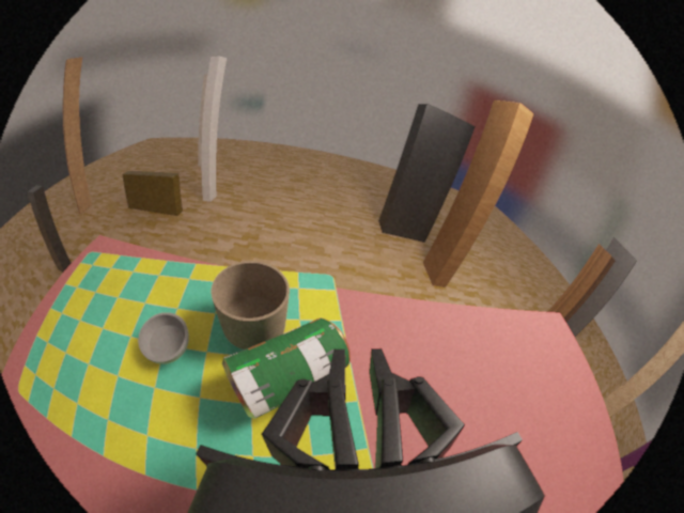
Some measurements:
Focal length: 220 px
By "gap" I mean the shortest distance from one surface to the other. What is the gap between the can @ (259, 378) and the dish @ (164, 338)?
5.8 cm

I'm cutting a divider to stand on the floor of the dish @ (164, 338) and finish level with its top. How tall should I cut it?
1.6 cm

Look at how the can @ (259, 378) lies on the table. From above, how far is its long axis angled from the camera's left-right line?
39°

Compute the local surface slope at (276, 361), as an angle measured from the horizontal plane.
5°

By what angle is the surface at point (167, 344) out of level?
0°

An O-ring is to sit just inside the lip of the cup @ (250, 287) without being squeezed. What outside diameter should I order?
8.4 cm

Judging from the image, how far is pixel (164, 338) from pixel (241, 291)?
12.7 cm

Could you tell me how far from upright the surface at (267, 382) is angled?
62°

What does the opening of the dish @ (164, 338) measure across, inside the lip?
6.3 cm

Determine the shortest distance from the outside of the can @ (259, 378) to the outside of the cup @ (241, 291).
1.0 cm

